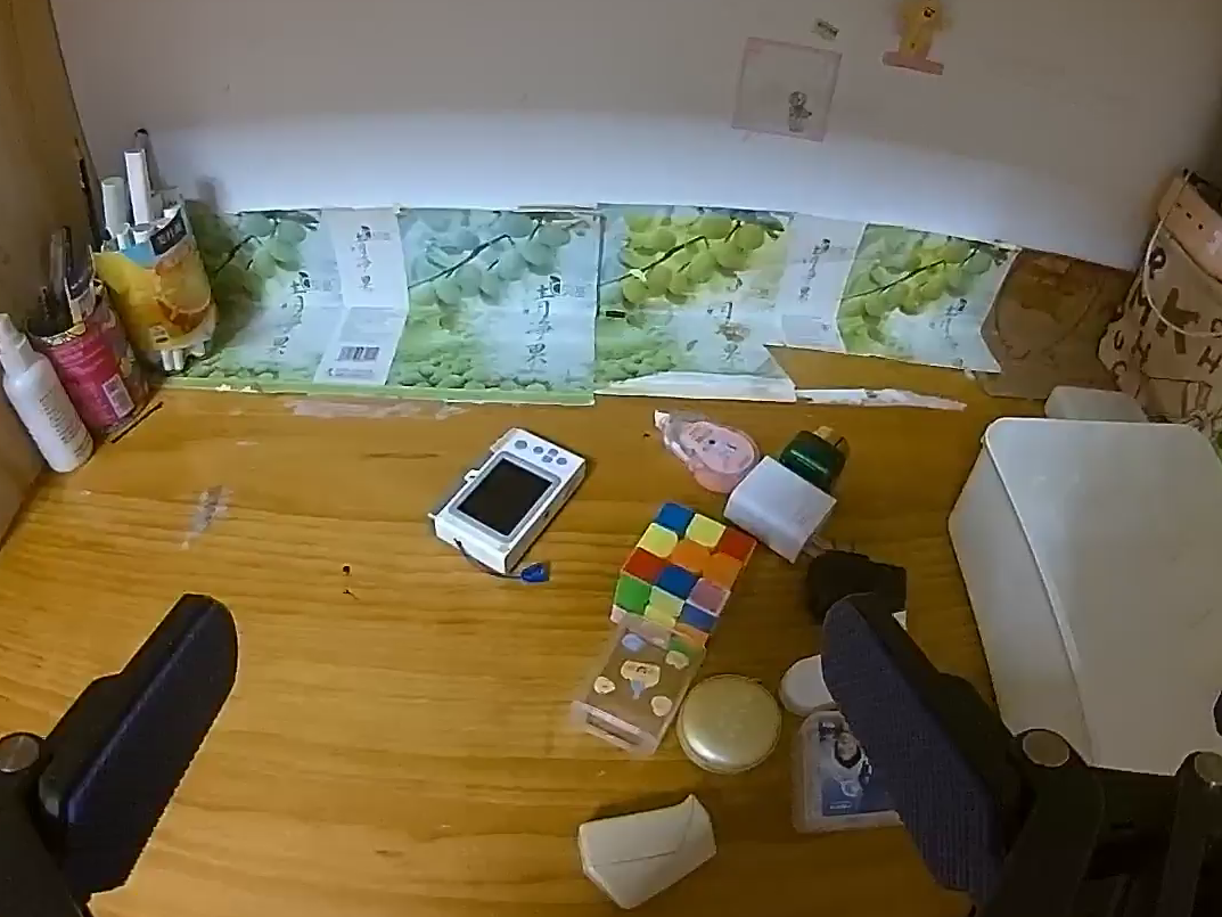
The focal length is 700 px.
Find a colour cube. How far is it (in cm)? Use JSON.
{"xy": [681, 571], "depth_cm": 33.5}
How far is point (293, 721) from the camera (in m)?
0.329
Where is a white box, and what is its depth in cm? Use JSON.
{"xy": [1105, 581], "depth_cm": 27.0}
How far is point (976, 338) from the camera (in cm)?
54.6
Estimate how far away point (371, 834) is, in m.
0.287
